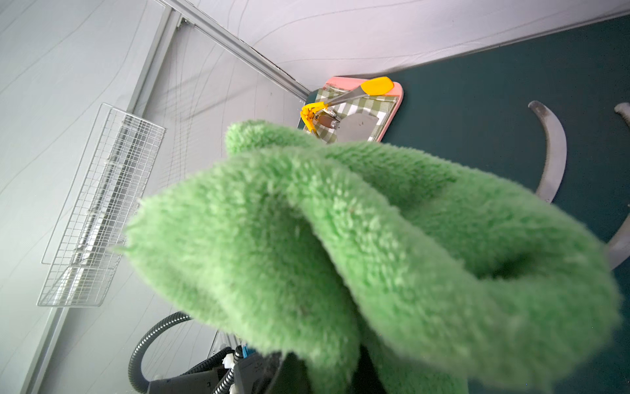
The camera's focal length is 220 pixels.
Which has more distance from the camera: the point at (137,19) or the point at (537,108)? Answer in a sentence.
I think the point at (137,19).
how much behind the point at (549,97) is the point at (233,21)
Use centimetres. Tell me briefly.
Looks like 27.5cm.
What's the z-distance of the point at (66,331) from the camera? Use centimetres. Tell me briefly.
Somewhere near 54.2cm.
Depth reading at the point at (514,64)? Use centimetres. Answer in a sentence.
I'd say 29.7cm.
Checking: how far is the point at (116,180) from my camera right now? Use centimetres. Answer in a sentence.
It's about 52.3cm away.
Taking depth into account, what's the distance between the point at (116,180) and the point at (233,21)? Use centimetres. Answer in a sentence.
That's roughly 45.1cm.
How much distance lies between the point at (66,331) and the point at (137,19), point to point? Use centimetres. Tell me briefly.
roughly 71.4cm
